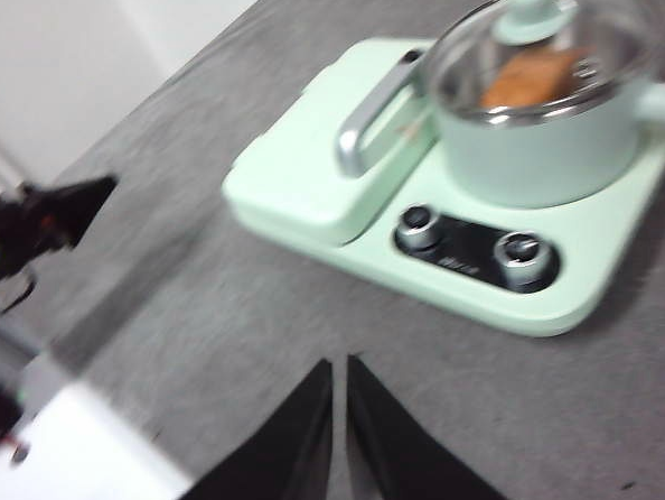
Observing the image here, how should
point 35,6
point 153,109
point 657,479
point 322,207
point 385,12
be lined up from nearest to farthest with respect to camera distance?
point 657,479 → point 322,207 → point 385,12 → point 153,109 → point 35,6

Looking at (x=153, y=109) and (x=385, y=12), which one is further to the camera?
(x=153, y=109)

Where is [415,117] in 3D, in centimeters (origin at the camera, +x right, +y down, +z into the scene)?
(7.6, -12.2, 46.3)

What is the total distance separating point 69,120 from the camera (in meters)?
1.43

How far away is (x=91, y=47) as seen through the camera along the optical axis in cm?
138.0

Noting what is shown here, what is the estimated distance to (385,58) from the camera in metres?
0.54

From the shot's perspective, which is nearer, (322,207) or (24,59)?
(322,207)

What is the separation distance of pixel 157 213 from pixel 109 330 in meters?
0.18

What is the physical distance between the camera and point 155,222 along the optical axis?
66.2cm

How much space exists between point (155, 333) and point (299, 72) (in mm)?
462

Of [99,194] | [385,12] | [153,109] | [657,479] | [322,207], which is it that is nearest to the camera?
[657,479]

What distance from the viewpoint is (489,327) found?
0.40m

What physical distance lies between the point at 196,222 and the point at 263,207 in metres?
0.19

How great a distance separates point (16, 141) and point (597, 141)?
147.9cm

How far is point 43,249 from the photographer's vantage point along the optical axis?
1.562 feet

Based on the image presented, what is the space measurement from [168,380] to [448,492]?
1.501ft

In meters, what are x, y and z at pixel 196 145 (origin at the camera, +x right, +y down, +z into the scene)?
(-0.201, -0.155, 0.753)

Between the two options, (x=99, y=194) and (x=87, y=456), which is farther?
(x=99, y=194)

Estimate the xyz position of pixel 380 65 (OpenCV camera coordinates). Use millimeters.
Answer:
(50, -194, 535)

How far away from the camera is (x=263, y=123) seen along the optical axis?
2.377 ft

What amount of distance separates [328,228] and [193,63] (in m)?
0.67

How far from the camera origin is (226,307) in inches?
20.35

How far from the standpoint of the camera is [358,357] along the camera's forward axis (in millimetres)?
426
